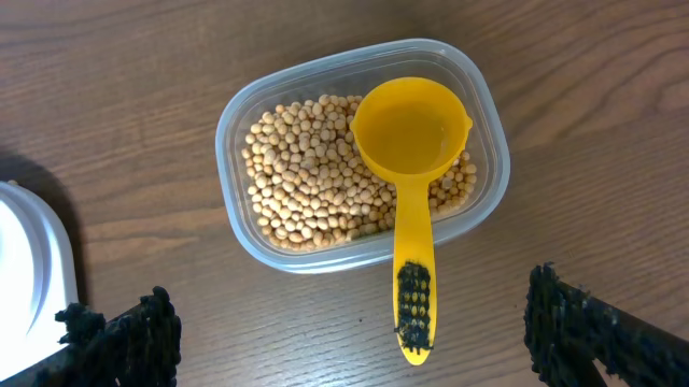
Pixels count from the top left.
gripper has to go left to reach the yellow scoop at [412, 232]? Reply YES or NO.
NO.
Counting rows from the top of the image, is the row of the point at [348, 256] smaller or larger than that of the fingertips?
Smaller.
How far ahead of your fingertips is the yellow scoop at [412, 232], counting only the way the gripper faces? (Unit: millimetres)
Around 87 millimetres.
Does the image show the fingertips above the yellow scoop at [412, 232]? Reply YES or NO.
NO.
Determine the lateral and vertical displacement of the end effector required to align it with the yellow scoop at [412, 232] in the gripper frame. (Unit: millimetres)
Right: 37 millimetres and down: 25 millimetres.
